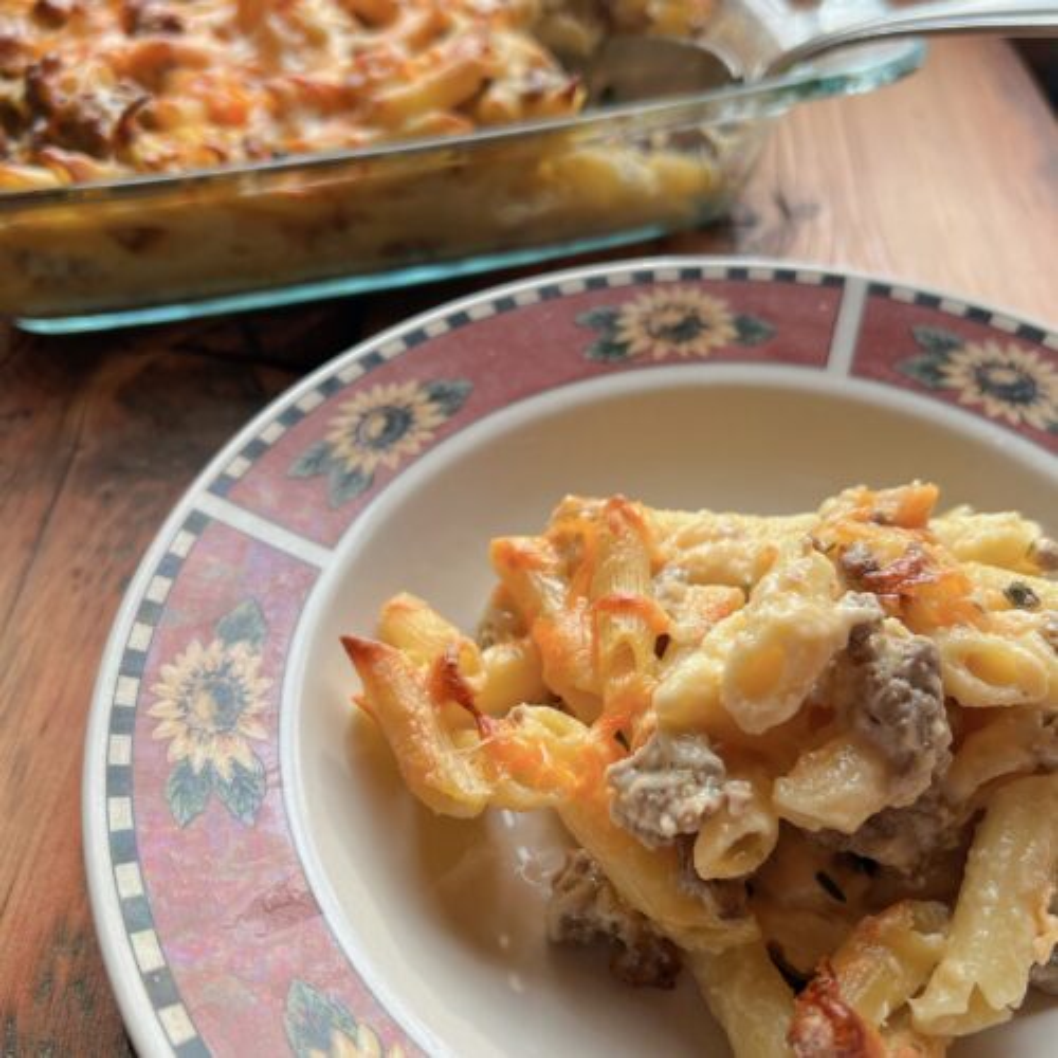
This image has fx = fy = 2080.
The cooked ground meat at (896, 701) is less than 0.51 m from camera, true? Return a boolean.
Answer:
true
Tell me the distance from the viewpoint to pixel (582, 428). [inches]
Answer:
approximately 17.5 in
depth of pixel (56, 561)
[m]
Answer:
approximately 0.448 m
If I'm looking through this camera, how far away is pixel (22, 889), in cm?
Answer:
approximately 38.1 cm
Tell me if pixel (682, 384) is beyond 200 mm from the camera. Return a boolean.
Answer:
true
